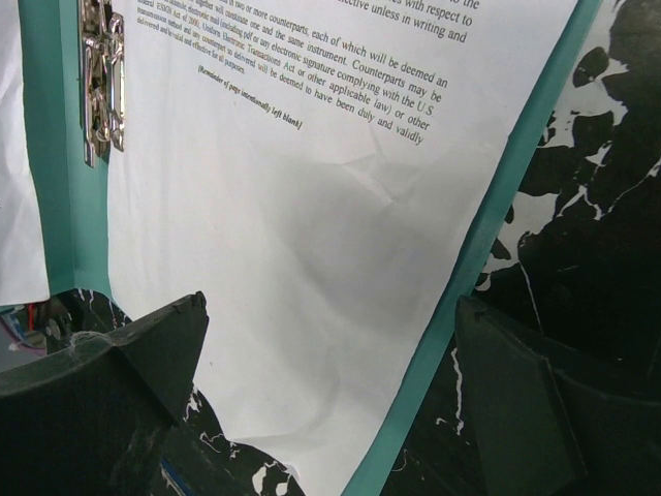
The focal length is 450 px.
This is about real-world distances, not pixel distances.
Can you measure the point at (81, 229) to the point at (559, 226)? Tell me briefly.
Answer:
Roughly 303 mm in a straight line.
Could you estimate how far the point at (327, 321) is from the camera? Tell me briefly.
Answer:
Around 188 mm.
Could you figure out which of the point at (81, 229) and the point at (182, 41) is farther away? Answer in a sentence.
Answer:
The point at (81, 229) is farther.
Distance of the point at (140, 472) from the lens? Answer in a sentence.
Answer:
The camera is 103 mm from the point at (140, 472).
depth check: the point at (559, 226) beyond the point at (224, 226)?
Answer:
No.
